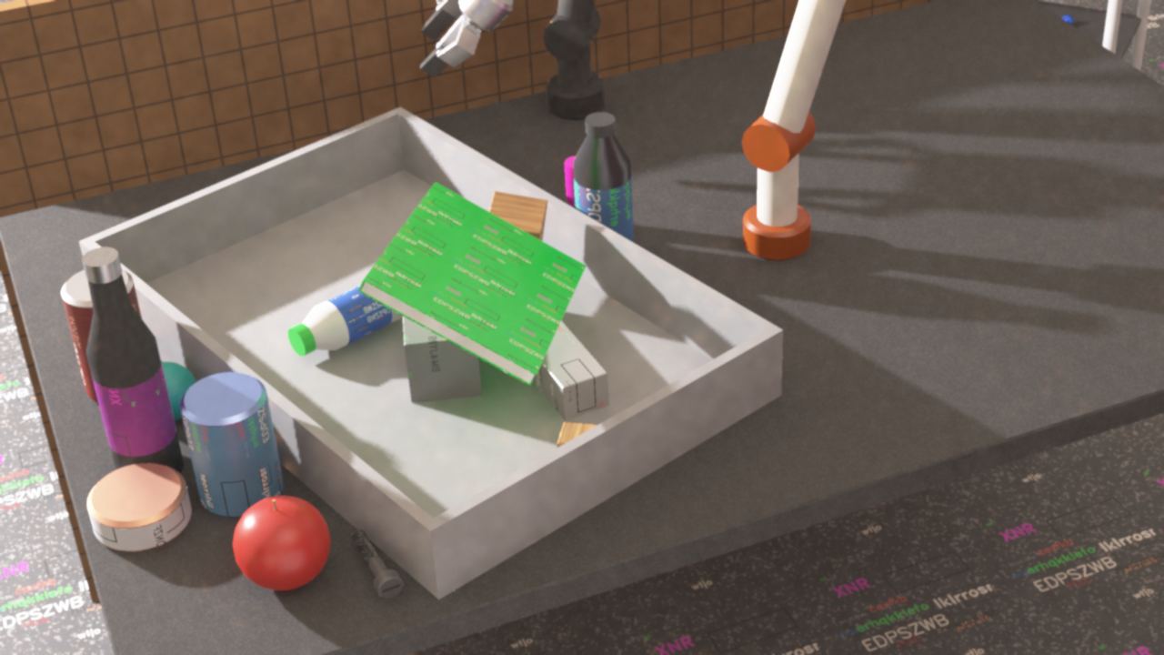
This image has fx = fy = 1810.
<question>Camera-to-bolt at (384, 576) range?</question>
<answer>1.48 metres</answer>
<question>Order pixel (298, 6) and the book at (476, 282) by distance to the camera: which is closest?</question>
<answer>the book at (476, 282)</answer>
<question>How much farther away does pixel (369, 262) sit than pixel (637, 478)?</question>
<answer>0.31 metres</answer>
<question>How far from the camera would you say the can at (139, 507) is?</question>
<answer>1.55 metres</answer>
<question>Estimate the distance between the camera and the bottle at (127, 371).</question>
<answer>1.55 metres</answer>
